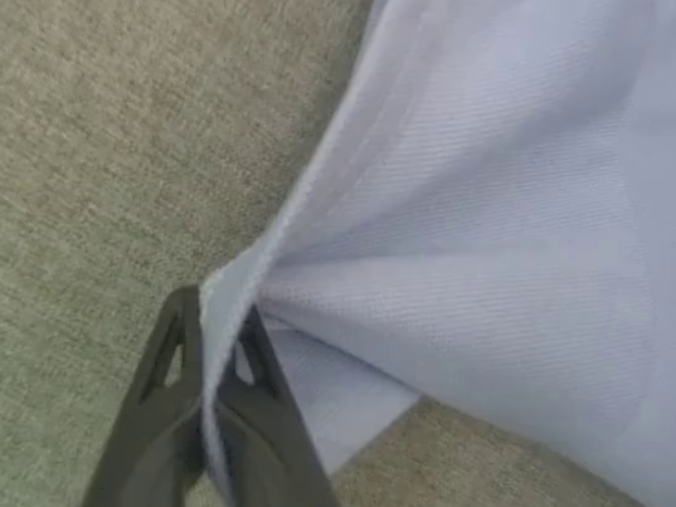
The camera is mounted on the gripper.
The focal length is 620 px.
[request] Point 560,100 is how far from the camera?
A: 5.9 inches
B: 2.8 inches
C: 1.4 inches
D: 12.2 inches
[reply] A
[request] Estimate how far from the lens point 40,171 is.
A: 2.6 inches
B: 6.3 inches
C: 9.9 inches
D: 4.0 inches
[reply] D
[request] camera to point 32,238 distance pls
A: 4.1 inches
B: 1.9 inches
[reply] A
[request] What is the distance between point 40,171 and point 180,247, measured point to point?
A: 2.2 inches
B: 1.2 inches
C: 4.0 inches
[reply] B
